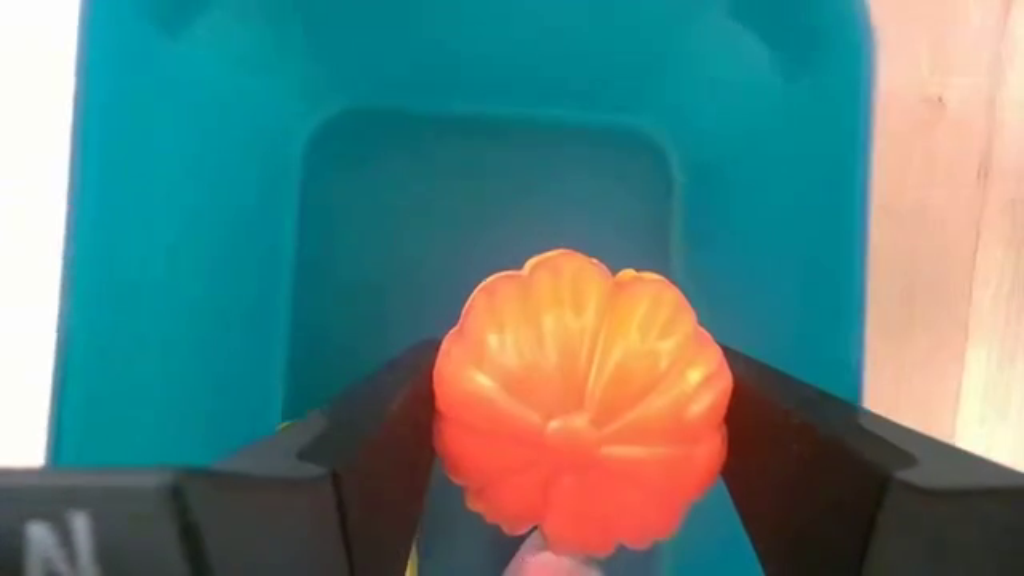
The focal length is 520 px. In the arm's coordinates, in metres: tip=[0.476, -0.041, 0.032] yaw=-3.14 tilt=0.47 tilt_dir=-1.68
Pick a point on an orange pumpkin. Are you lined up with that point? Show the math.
Orange pumpkin: at (584, 376)
Where the gripper would land: (559, 376)
Offset right in the image ≈ 0.000 m
Offset up in the image ≈ 0.001 m
Image right, in the arm's axes = (cos(yaw), sin(yaw)) = (cos(-3.14), sin(-3.14)) = (-1.000, -0.002)
Image up, in the arm's axes = (-sin(yaw), cos(yaw)) = (0.002, -1.000)
Move = offset right × image right + offset up × image up = 0.000 × (-1.000, -0.002) + 0.001 × (0.002, -1.000) = (0.000, -0.001) m
Target = tip + move = (0.476, -0.041) + (0.000, -0.001) = (0.476, -0.042) m
Distance to move = √(0.000² + (-0.001)²) = 0.001 m
Lined up (within 0.02 m)? 0.001 < 0.02, so yes
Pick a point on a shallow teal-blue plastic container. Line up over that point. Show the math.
Shallow teal-blue plastic container: at (343, 151)
Where the gripper would land: (559, 376)
Offset right in the image ≈ -0.056 m
Offset up in the image ≈ 0.060 m
Image right, in the arm's axes = (cos(yaw), sin(yaw)) = (cos(-3.14), sin(-3.14)) = (-1.000, -0.002)
Image up, in the arm's axes = (-sin(yaw), cos(yaw)) = (0.002, -1.000)
Move = offset right × image right + offset up × image up = -0.056 × (-1.000, -0.002) + 0.060 × (0.002, -1.000) = (0.056, -0.060) m
Target = tip + move = (0.476, -0.041) + (0.056, -0.060) = (0.532, -0.101) m
Distance to move = √(0.056² + (-0.060)²) = 0.082 m
Lined up before moving (within 0.02 m)? 0.082 ≥ 0.02, so no
